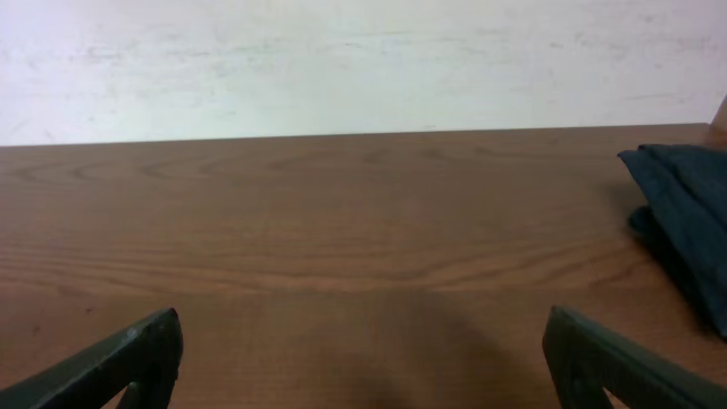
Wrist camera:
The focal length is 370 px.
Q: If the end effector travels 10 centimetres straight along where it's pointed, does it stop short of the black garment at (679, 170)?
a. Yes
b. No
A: a
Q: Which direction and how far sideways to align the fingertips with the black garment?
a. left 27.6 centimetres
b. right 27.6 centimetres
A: b
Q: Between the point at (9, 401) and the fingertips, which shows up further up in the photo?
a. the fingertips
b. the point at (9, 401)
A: a
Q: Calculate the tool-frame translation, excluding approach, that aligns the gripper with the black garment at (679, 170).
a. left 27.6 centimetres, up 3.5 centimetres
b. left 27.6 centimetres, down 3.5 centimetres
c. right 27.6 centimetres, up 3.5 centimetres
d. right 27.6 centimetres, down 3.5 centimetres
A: d
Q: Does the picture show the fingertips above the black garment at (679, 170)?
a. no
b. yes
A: a
